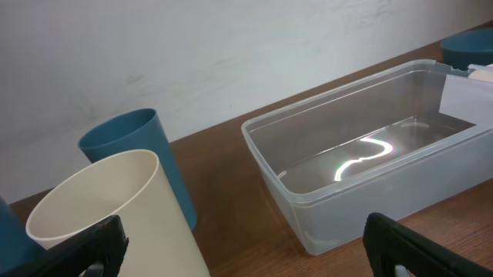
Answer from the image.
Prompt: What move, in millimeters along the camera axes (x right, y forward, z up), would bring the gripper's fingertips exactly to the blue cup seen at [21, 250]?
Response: -244, 173, -87

